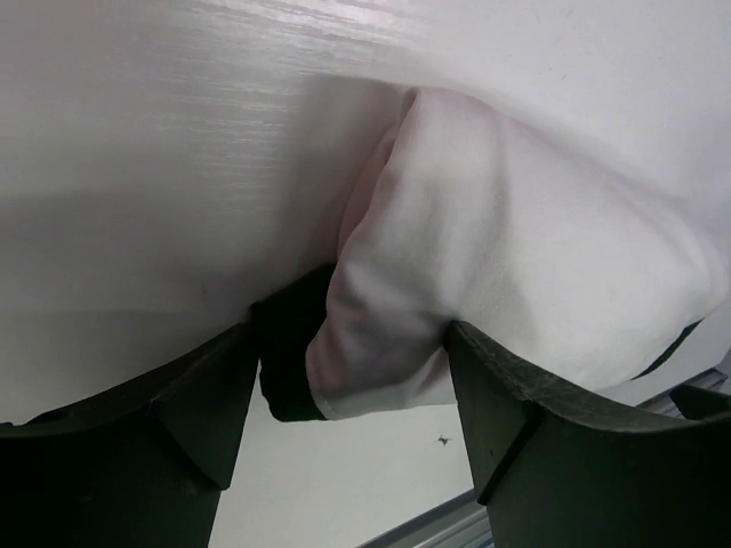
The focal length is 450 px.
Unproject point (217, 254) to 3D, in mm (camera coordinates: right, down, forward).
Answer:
(-44, -8, 130)

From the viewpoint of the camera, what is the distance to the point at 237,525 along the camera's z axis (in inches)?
7.75

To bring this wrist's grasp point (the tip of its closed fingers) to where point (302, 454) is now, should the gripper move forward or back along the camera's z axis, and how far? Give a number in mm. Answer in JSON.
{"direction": "forward", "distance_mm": 48}

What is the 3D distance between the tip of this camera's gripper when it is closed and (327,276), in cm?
2.0

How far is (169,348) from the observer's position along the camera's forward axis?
13.6 cm

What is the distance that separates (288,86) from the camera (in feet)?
0.389

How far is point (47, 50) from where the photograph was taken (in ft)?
0.293

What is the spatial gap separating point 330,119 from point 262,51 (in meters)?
0.026

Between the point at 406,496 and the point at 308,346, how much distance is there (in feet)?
0.611

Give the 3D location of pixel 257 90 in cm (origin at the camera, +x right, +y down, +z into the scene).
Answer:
(-2.9, -4.9, 11.5)

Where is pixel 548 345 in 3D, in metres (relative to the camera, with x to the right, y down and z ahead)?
(0.065, 0.023, 0.160)

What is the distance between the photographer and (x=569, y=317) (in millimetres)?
161

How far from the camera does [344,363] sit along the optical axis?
12.6 centimetres

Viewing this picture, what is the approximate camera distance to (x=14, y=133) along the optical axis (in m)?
0.093

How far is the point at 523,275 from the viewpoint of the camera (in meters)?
0.141

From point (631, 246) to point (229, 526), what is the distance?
0.203 m

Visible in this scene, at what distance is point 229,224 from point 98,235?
0.033 m

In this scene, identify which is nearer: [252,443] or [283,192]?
[283,192]

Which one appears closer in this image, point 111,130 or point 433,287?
point 111,130

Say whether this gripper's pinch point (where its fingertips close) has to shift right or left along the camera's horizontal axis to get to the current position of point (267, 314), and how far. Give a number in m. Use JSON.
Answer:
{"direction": "left", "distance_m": 0.027}

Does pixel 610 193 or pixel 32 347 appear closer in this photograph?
pixel 32 347

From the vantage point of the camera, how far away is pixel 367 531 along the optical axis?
26.7 cm

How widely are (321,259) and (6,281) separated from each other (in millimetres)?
85

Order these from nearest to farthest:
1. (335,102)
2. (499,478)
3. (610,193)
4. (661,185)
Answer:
1. (499,478)
2. (335,102)
3. (610,193)
4. (661,185)

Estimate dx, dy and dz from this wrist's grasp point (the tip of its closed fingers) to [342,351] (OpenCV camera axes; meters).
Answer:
(-0.002, 0.004, -0.024)

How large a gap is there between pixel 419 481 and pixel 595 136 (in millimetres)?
216

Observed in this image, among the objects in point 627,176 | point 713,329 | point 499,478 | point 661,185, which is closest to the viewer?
point 499,478
